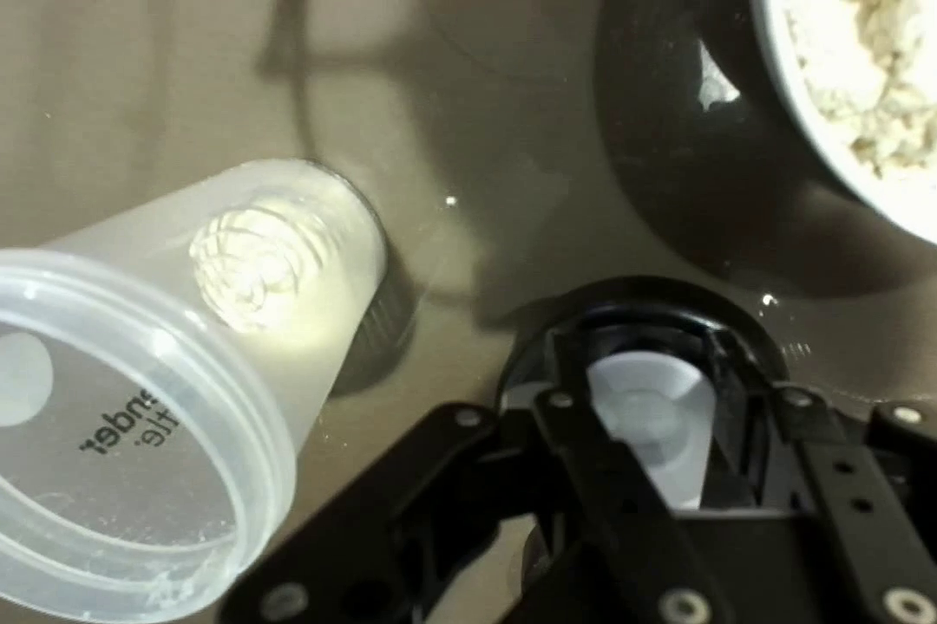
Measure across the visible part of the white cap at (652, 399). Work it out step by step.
Real size ~ 4.0 cm
Edges: (615, 355), (706, 465)
Apparent size = sqrt((706 - 615)**2 + (465 - 355)**2) = 143 px
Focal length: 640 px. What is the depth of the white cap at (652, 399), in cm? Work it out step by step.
Distance from the camera = focal length * real size / apparent size = 640 * 4.0 / 143 = 17.9 cm
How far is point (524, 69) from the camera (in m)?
0.220
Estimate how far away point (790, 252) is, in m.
0.243
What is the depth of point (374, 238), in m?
0.239
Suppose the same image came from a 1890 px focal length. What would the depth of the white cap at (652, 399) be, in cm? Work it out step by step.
Distance from the camera = focal length * real size / apparent size = 1890 * 4.0 / 143 = 52.9 cm
